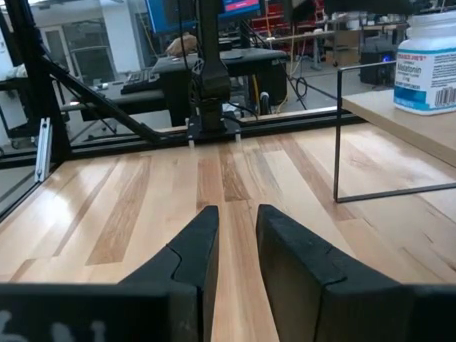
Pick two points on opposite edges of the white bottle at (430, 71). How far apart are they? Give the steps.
True size ≈ 8.3 cm
Edge pixels: (427, 114), (435, 14)
Apparent size = √((435 − 427)² + (114 − 14)²) = 100 px
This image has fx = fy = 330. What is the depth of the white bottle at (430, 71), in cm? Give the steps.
Depth = focal length × true size ÷ apparent size = 330 × 8.3 ÷ 100 = 27.4 cm
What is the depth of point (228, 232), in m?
0.417
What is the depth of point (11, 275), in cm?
39.2
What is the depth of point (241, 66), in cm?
101.7
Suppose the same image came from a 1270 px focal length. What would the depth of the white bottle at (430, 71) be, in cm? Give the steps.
Depth = focal length × true size ÷ apparent size = 1270 × 8.3 ÷ 100 = 105.4 cm
